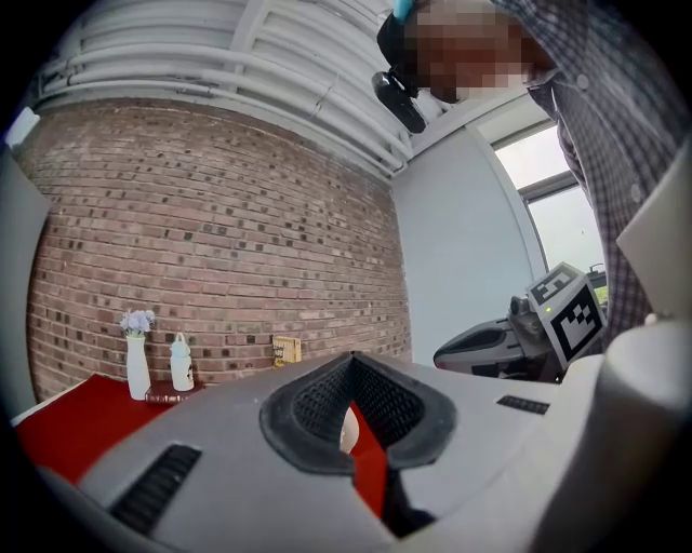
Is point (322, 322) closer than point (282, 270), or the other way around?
point (282, 270)

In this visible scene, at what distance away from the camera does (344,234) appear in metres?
1.166

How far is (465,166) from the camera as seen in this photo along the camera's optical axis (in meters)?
1.085

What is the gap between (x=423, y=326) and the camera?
1.350 m

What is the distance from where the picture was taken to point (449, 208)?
4.015ft

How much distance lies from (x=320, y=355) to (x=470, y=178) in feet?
5.729

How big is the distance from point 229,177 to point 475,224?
1693 millimetres

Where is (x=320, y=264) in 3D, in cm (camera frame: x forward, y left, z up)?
(99.7, 16.6, 7.0)

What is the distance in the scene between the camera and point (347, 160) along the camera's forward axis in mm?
1387

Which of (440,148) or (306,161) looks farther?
(440,148)

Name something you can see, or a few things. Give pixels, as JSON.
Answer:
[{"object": "small bottle", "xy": [182, 365]}, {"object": "white vase", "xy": [137, 365]}]

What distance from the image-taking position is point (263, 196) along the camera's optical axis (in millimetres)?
839

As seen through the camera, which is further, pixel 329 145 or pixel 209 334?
pixel 329 145

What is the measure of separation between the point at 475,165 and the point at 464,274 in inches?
37.15

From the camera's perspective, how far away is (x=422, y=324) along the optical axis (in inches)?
53.55

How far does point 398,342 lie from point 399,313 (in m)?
0.253

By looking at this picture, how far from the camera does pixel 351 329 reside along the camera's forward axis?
1.046 m

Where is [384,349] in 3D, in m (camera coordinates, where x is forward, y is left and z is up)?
(1.193, -0.286, -0.576)
